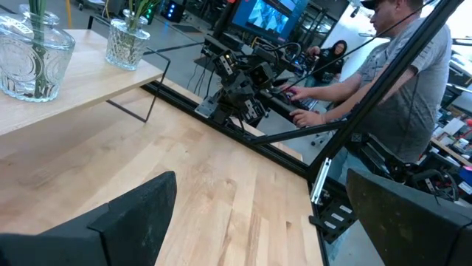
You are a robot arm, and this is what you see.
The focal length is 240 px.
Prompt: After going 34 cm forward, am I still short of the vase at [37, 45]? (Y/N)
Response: N.

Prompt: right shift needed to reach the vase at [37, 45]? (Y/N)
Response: N.

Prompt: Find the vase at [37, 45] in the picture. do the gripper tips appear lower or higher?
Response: Lower.

